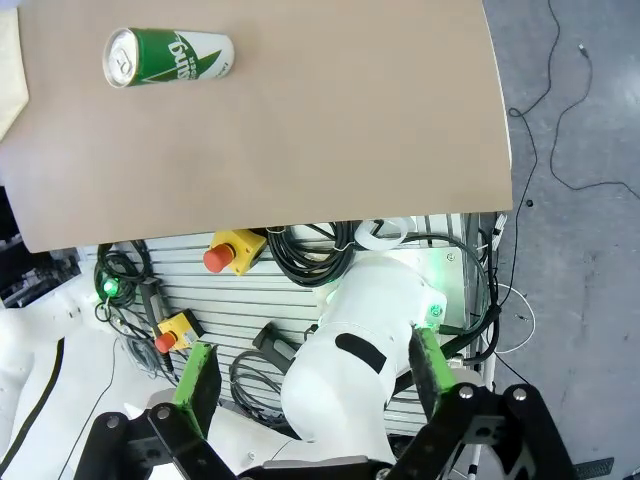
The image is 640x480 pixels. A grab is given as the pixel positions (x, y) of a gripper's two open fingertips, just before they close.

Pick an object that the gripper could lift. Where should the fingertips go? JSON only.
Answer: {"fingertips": [[146, 95], [149, 16]]}

